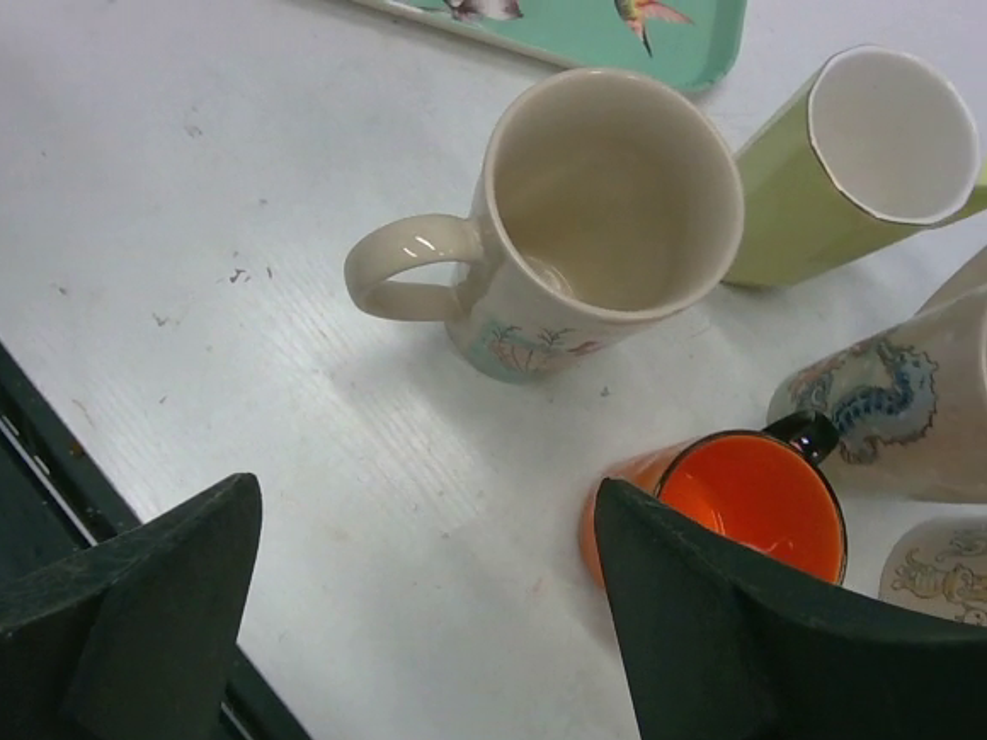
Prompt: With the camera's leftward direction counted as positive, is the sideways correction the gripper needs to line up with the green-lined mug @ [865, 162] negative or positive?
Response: negative

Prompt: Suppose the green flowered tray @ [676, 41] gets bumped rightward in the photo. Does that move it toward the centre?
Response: no

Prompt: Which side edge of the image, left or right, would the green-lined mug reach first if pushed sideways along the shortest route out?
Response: right

